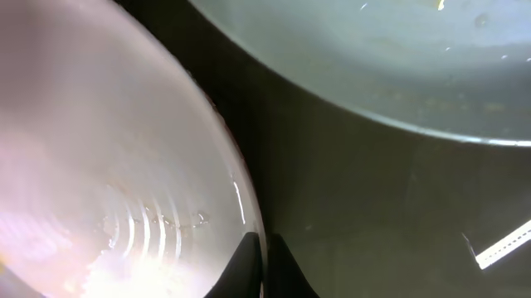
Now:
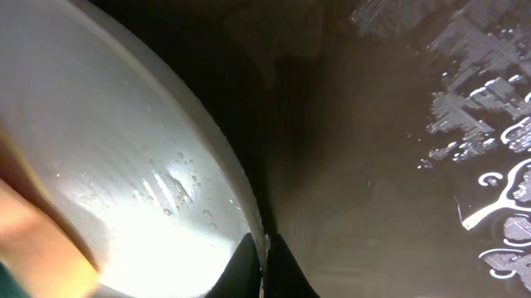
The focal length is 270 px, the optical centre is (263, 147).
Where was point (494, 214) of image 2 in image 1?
out of view
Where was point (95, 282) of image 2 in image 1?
out of view
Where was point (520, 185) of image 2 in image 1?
out of view
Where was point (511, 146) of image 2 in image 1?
out of view
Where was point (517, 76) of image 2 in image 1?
out of view
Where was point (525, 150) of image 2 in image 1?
out of view
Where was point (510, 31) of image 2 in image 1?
out of view
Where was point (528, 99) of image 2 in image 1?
out of view
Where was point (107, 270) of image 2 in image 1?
out of view
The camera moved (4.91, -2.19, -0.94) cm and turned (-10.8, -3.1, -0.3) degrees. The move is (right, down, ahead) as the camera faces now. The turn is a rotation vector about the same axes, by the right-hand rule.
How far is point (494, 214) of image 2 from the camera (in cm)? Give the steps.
Match in image 1: out of view, so can't triangulate
Estimated depth ≈ 7.4 cm
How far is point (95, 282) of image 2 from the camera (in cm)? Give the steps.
Match in image 1: out of view, so can't triangulate
Estimated depth ≈ 14.4 cm
